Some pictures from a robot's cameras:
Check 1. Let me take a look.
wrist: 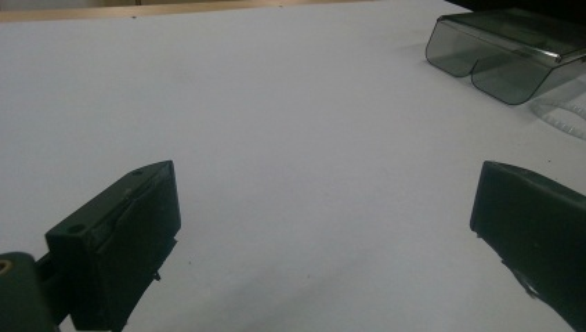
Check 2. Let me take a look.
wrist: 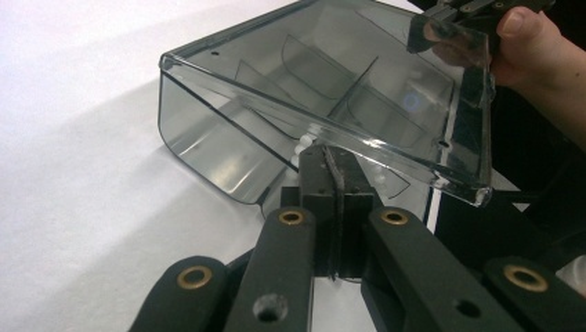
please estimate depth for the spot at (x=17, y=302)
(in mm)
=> 94 mm
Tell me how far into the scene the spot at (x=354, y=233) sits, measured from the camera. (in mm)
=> 81 mm
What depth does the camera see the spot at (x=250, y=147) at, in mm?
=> 119 mm
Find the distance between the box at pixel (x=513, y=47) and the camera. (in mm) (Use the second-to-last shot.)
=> 274 mm
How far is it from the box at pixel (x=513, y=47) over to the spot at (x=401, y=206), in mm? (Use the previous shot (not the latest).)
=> 217 mm
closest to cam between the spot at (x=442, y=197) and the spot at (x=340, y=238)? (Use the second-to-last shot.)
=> the spot at (x=340, y=238)
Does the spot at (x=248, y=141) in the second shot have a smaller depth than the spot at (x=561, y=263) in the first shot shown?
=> no
